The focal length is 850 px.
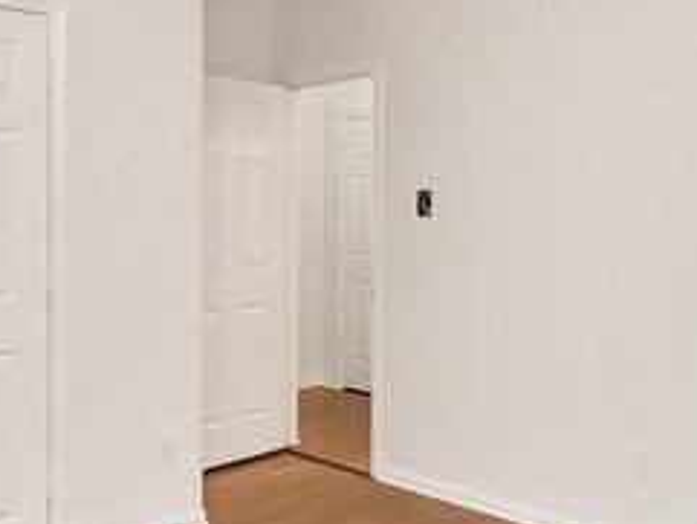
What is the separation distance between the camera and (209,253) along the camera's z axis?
442 centimetres

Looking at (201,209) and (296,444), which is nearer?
(201,209)

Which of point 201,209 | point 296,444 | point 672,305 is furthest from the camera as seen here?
point 296,444

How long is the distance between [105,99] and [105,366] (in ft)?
3.38

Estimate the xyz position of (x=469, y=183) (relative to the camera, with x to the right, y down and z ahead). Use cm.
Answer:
(57, -36, 379)

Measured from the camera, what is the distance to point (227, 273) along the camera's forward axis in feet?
14.8

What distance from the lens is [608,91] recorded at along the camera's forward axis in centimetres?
322

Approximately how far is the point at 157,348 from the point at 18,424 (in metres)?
0.58

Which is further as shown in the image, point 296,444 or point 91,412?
point 296,444

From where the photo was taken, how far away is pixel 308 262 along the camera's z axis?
6383 mm

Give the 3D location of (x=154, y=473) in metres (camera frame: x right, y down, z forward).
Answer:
(-0.76, 0.85, 3.62)

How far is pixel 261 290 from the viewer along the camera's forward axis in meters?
4.66

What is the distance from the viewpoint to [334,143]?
6.30m

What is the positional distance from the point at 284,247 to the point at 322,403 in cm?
164

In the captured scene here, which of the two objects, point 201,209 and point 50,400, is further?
point 201,209

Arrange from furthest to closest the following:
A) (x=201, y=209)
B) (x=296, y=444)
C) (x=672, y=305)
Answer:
(x=296, y=444), (x=201, y=209), (x=672, y=305)

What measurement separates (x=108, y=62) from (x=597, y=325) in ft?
7.13

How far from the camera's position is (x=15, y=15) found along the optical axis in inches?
125

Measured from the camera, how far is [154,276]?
3.59 meters

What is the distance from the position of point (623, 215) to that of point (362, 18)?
181 cm

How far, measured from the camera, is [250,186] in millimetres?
4567

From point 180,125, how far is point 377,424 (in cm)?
175

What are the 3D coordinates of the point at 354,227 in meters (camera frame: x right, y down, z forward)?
(0.08, -0.26, 6.26)
